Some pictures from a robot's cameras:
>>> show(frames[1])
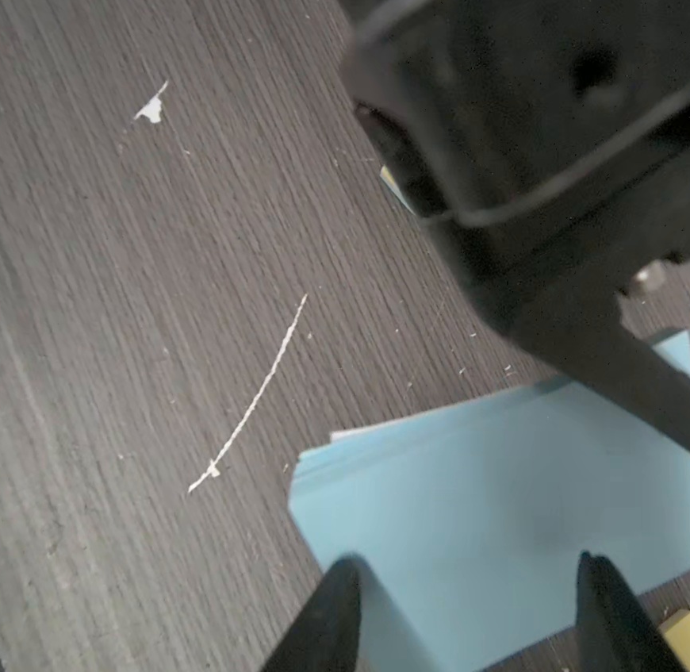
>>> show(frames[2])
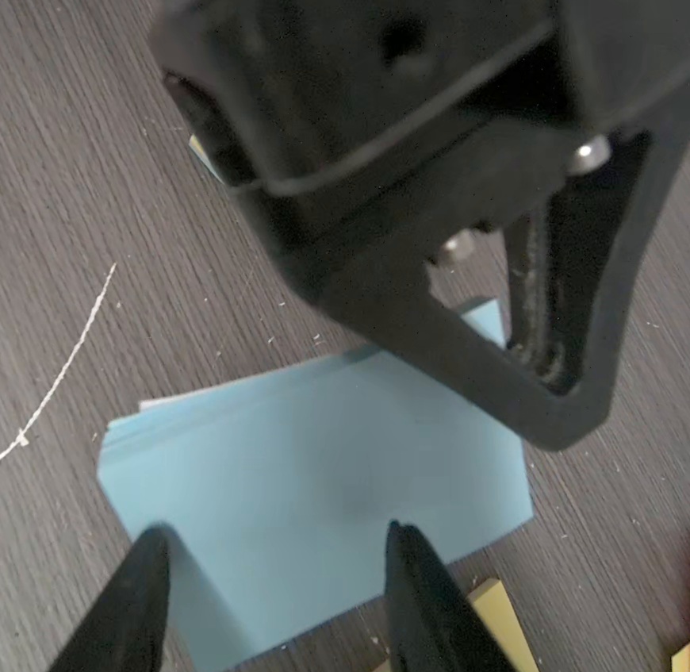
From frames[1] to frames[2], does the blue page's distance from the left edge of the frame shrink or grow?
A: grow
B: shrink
B
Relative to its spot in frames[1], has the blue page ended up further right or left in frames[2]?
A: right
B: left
B
